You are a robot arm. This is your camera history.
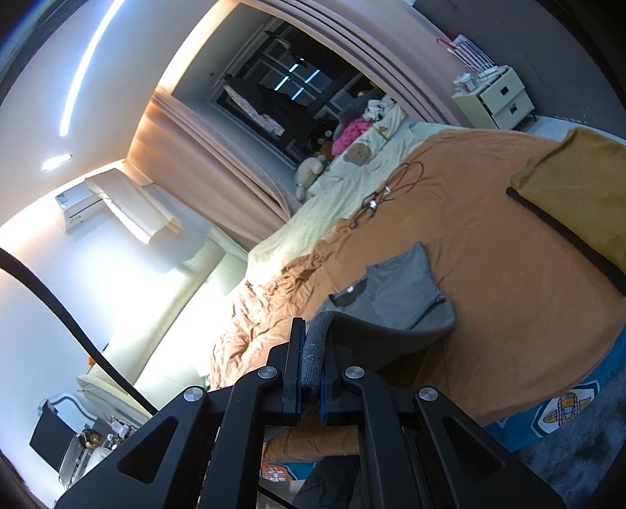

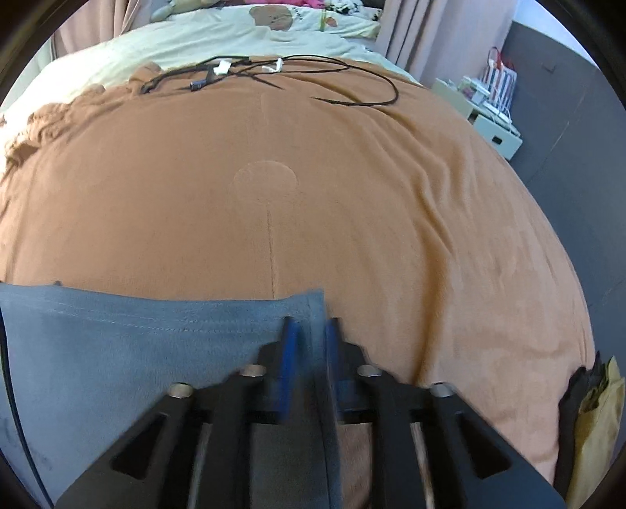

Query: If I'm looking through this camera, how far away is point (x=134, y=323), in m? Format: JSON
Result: {"result_m": 0.11}
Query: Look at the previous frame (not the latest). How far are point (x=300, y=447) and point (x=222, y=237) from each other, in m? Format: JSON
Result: {"result_m": 1.96}
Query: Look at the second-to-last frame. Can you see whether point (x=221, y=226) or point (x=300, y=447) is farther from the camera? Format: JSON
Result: {"result": "point (x=221, y=226)"}
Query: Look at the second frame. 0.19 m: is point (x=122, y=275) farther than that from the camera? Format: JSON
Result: {"result": false}
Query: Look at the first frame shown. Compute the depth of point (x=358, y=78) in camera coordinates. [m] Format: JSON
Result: {"result_m": 1.99}
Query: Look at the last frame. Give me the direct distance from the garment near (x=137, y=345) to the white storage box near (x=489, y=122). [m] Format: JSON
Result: {"result_m": 1.28}
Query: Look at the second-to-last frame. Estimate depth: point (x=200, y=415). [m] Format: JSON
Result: {"result_m": 0.06}
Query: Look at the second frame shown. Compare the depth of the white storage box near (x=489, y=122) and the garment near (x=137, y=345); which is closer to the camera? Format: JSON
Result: {"result": "garment"}
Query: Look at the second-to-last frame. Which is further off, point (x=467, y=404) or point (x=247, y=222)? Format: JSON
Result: {"result": "point (x=247, y=222)"}
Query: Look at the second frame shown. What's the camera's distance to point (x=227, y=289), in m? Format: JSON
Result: {"result_m": 0.13}
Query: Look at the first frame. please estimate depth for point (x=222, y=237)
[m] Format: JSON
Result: {"result_m": 2.05}
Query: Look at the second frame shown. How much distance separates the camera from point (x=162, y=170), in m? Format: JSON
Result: {"result_m": 0.17}
